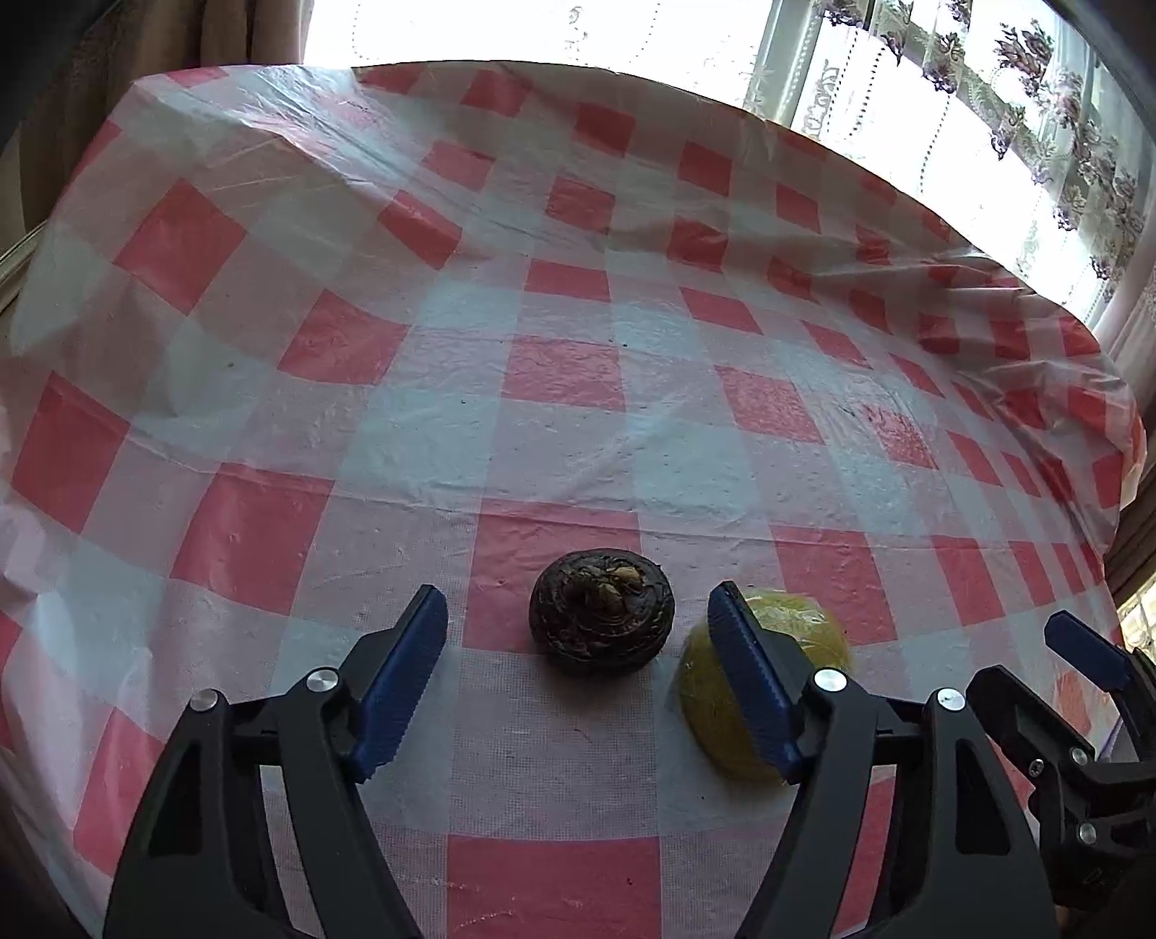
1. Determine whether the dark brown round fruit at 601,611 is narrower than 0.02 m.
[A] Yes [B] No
B
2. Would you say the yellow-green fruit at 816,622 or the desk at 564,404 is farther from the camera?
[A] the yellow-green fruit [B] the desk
B
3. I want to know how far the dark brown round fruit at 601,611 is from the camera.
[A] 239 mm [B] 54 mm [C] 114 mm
C
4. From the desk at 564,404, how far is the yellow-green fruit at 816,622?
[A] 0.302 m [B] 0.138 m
B
